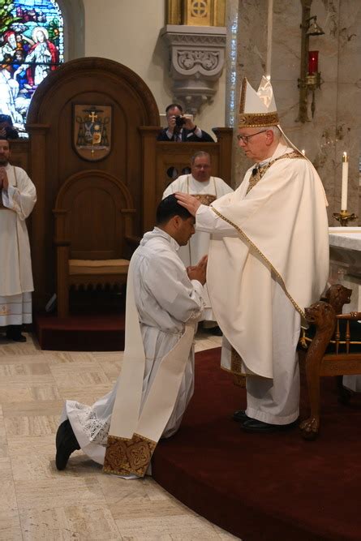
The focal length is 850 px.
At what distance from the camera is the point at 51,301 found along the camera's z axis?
26.1 ft

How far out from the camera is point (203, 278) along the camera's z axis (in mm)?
4203

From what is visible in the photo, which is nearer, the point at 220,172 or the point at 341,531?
the point at 341,531

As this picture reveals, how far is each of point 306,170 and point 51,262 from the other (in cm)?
428

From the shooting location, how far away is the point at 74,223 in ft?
26.4

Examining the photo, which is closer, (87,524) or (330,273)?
(87,524)

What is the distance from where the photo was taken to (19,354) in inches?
271

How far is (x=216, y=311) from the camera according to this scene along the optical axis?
431 cm

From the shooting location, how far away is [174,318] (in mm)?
4004

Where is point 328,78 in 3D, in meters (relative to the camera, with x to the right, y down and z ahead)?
(1.36, -1.77, 7.79)

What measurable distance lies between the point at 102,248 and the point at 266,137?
158 inches

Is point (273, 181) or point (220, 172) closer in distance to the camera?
point (273, 181)

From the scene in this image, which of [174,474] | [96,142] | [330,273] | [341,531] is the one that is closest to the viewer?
[341,531]

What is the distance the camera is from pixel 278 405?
4215mm

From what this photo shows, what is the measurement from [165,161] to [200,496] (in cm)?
504

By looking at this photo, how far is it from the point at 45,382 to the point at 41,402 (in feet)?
1.74

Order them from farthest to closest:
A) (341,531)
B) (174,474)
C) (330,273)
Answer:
(330,273)
(174,474)
(341,531)

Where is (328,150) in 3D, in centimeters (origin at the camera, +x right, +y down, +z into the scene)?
(138, -111, 785)

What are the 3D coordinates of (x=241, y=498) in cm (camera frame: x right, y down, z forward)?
(24, 92, 341)

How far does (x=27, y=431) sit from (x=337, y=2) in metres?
4.99

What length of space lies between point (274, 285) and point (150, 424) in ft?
3.06

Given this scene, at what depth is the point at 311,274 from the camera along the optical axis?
415 cm

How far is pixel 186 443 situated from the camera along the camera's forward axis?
4.08 meters
